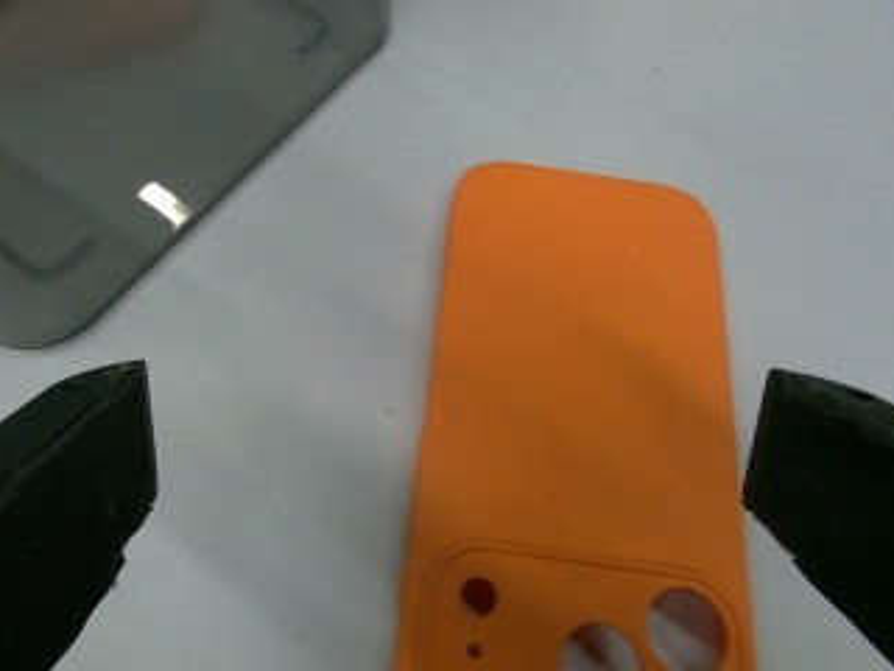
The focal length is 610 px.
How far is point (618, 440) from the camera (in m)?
0.15
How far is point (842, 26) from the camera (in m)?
0.22
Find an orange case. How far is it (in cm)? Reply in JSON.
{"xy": [579, 510], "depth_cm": 13.9}
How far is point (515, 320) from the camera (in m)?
0.16
